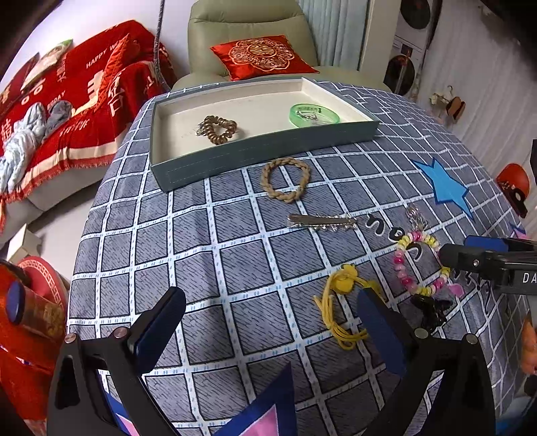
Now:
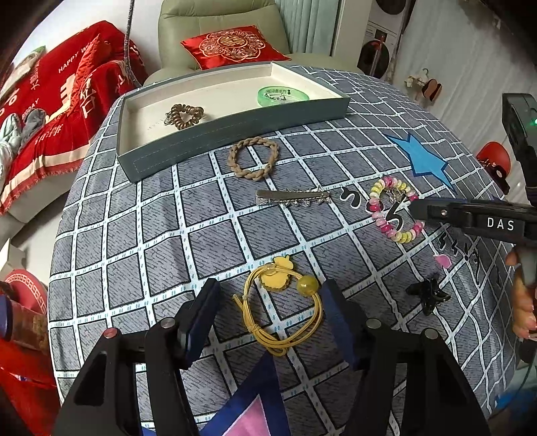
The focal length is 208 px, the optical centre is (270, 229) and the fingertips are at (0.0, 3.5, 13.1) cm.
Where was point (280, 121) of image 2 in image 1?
[312, 142]
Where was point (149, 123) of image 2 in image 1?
[181, 132]
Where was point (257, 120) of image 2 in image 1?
[290, 140]
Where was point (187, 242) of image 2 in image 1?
[219, 258]
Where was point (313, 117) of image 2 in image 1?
[343, 139]
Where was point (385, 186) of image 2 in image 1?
[408, 214]
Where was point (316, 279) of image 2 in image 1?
[338, 302]
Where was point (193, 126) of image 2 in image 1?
[228, 143]
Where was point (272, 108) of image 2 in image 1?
[305, 129]
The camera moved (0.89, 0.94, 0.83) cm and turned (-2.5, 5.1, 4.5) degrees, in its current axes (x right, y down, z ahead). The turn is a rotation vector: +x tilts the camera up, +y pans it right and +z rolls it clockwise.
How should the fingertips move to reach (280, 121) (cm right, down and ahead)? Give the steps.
In image 1: (312, 142)
Lens distortion: too large to triangulate
Estimated depth ≈ 21.0 cm
Right of the camera ≈ 1.1 cm
Down from the camera ≈ -12.1 cm
From the fingertips = (right, down, depth) - fingertips = (1.1, -12.1, 21.0) - (0.0, 3.5, 13.1) = (1.1, -15.6, 7.9) cm
Between the fingers? no
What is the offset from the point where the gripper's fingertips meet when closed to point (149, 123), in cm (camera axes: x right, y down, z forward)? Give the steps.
In image 1: (181, 132)
Lens distortion: too large to triangulate
Estimated depth ≈ 22.2 cm
Right of the camera ≈ -16.6 cm
Down from the camera ≈ -14.5 cm
From the fingertips = (right, down, depth) - fingertips = (-16.6, -14.5, 22.2) - (0.0, 3.5, 13.1) = (-16.6, -18.0, 9.1) cm
Between the fingers? no
